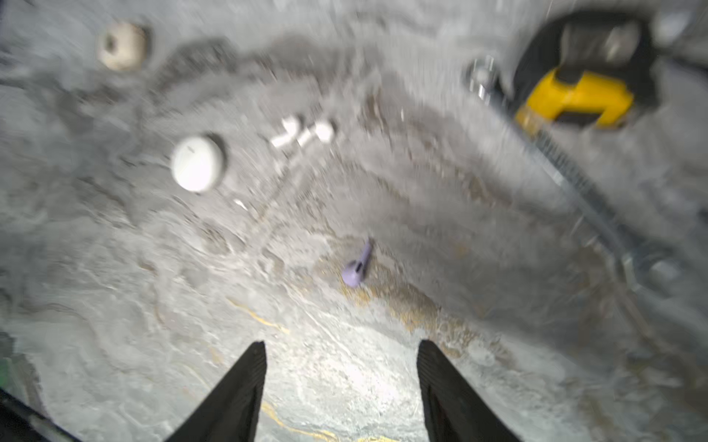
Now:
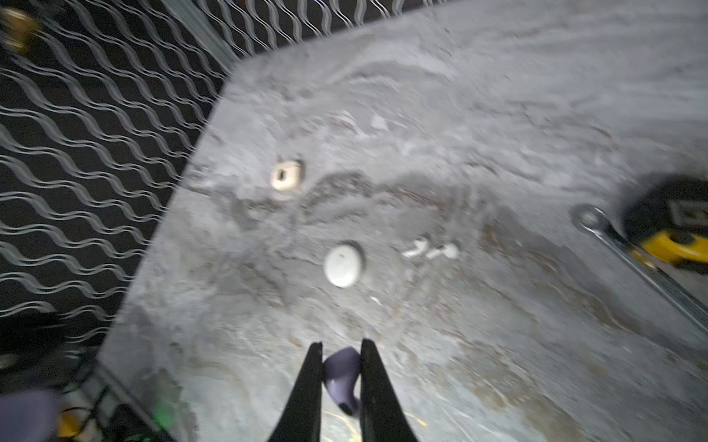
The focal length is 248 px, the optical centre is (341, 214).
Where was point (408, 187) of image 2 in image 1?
[282, 54]
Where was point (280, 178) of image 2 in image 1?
[109, 49]
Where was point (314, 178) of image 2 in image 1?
[165, 51]
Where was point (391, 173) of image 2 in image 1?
[261, 36]
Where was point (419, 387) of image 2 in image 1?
[284, 294]
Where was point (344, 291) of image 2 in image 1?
[203, 198]
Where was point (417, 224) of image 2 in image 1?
[291, 103]
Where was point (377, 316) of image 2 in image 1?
[241, 222]
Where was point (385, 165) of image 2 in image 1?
[254, 26]
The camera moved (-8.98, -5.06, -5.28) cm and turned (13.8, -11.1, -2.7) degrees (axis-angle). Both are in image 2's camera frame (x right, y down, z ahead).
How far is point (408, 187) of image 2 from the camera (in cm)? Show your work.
Same point in image 1: (282, 54)
Lens distortion: small, but non-square pixels can throw off triangulation
Estimated depth ≈ 32.5 cm
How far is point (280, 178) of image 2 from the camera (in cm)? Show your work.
Same point in image 1: (109, 49)
Lens distortion: small, but non-square pixels can throw off triangulation
Estimated depth ≈ 40.8 cm
